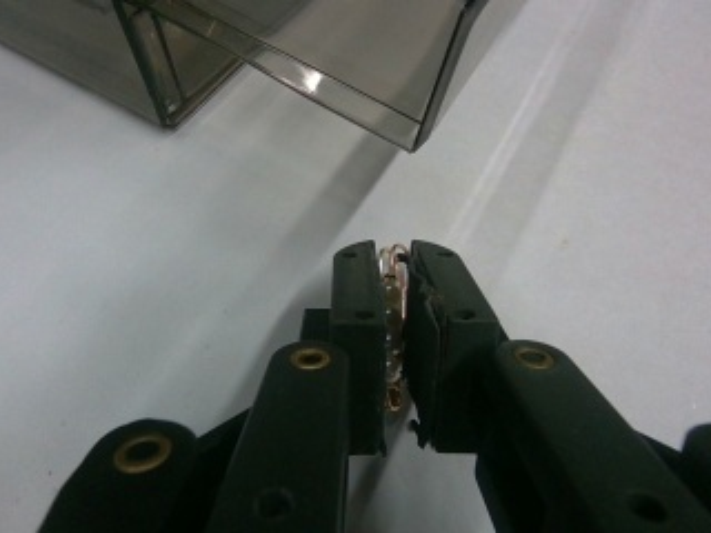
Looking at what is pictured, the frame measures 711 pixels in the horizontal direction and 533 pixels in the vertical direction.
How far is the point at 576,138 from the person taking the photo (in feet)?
0.463

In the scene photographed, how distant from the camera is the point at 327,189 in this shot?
0.419 feet

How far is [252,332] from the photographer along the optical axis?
4.26 inches

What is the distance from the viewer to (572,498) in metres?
0.046

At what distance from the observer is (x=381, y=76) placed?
0.085m

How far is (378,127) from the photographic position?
94mm

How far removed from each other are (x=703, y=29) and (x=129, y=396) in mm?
212

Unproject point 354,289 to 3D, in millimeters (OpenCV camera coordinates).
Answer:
(0, 4, 80)

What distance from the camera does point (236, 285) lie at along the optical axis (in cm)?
11.3

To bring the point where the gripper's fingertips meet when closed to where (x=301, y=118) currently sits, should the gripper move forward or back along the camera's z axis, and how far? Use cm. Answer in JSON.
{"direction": "forward", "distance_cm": 2.6}

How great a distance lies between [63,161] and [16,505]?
0.277ft

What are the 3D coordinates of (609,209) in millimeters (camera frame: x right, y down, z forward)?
(68, -15, 130)

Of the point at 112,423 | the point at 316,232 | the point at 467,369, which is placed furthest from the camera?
the point at 316,232

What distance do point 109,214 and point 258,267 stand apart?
0.042 m

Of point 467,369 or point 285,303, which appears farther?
point 285,303

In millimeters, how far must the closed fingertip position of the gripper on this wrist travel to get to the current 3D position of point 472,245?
26

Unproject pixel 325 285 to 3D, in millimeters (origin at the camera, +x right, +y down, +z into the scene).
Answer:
(-7, 4, 115)

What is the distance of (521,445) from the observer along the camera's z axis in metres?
0.057

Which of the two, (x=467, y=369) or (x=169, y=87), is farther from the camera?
(x=169, y=87)

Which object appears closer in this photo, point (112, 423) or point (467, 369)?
point (467, 369)

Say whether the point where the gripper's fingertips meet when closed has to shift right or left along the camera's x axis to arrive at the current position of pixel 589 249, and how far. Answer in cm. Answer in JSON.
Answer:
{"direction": "right", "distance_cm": 5.2}

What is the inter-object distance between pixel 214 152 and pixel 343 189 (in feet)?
0.123

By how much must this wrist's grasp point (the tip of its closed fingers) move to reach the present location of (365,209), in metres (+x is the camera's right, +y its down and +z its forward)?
(-0.006, -0.021, 0.013)

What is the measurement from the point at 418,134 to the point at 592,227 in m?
0.064

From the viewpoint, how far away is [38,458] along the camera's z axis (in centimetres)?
9.3

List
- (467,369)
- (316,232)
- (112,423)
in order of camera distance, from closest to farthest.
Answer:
(467,369) < (112,423) < (316,232)
